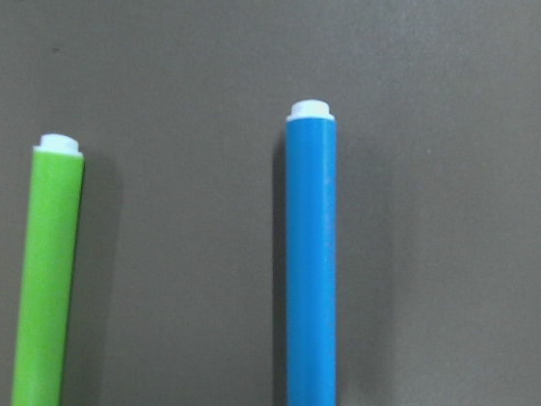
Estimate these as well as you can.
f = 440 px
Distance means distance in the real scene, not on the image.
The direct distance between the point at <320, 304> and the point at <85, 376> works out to 3.7 inches.
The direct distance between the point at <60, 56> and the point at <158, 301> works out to 3.8 inches.
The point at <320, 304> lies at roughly 5.7 inches from the camera.
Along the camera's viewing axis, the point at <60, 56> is 6.4 inches out.
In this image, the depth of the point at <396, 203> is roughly 6.3 inches.
